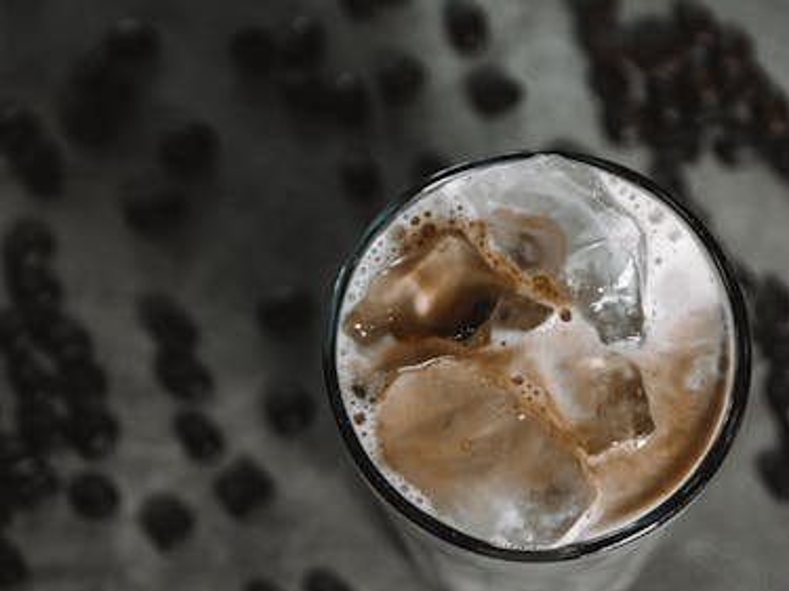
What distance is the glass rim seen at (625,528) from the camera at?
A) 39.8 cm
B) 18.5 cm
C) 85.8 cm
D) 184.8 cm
A
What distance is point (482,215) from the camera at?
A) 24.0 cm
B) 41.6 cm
B
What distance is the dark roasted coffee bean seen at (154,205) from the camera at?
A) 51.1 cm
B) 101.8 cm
A
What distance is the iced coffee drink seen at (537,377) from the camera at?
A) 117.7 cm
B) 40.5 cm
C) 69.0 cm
B
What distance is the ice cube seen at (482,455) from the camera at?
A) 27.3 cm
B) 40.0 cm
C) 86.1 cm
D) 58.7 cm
B
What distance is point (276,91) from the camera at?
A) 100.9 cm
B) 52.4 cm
B
